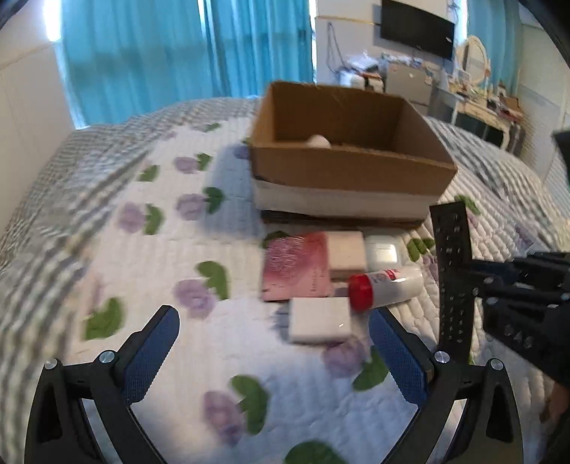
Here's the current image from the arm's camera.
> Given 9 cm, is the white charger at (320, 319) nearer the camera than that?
No
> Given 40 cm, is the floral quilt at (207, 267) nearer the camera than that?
Yes
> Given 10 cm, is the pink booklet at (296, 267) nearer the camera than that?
No
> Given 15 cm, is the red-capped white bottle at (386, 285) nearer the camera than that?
No
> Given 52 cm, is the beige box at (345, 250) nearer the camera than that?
Yes
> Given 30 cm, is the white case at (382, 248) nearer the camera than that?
Yes
